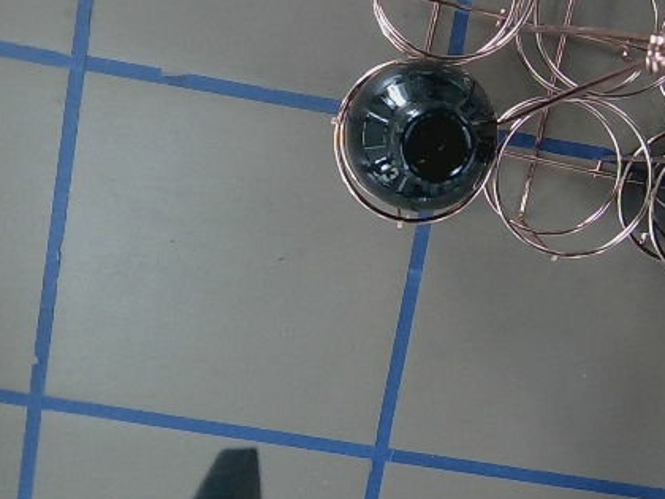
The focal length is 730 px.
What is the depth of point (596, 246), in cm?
51.2
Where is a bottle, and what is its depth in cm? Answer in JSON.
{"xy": [423, 133], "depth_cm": 24.3}
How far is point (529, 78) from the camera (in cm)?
49.6
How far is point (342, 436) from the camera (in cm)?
52.4
